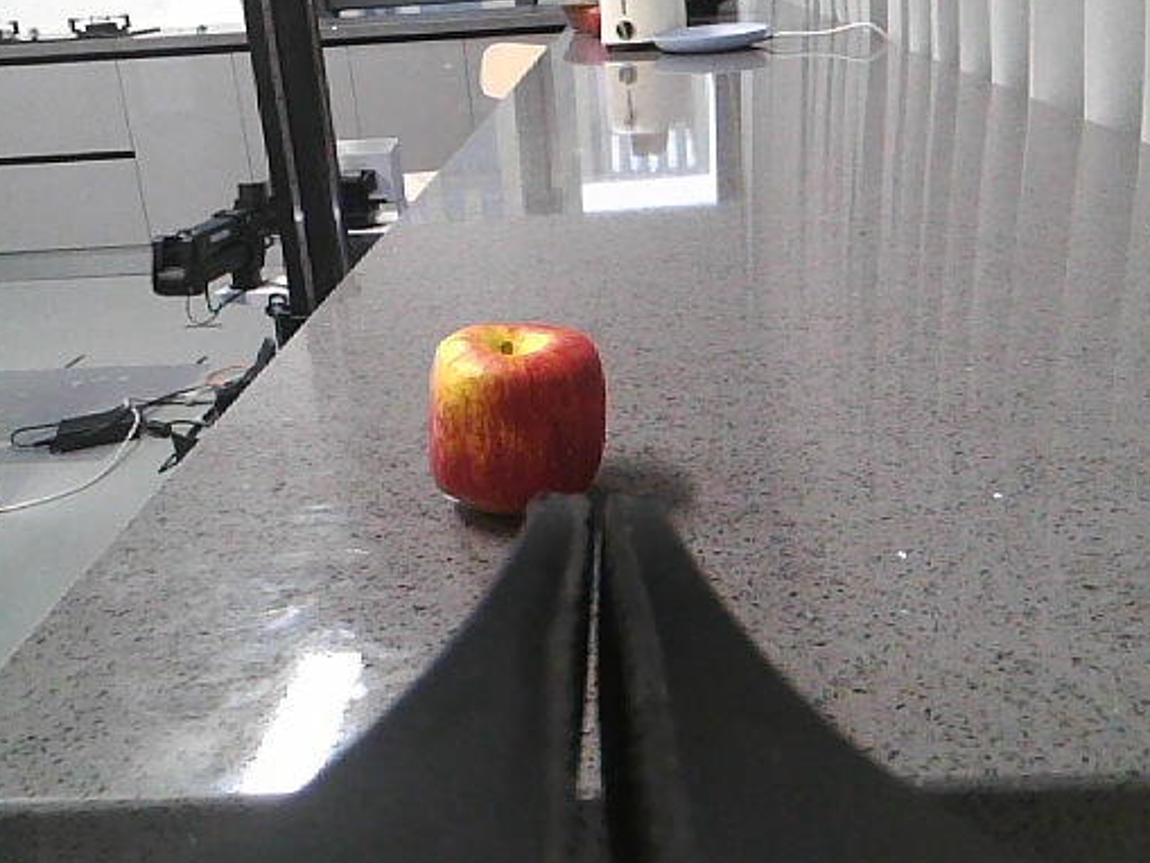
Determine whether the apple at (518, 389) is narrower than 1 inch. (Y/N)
N.
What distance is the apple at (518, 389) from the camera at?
Approx. 15.3 inches.
